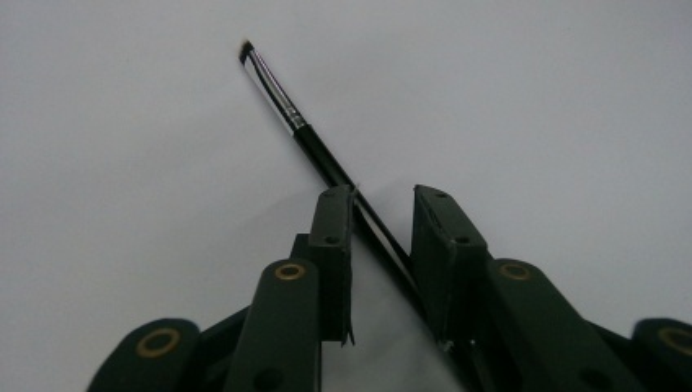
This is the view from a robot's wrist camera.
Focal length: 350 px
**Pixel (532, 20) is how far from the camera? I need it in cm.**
15.3 cm

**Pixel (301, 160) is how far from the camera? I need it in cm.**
12.4 cm

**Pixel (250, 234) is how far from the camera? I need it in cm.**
11.3 cm

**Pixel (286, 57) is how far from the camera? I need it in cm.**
14.3 cm

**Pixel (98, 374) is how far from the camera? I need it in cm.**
5.2 cm

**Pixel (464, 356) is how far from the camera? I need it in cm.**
8.2 cm

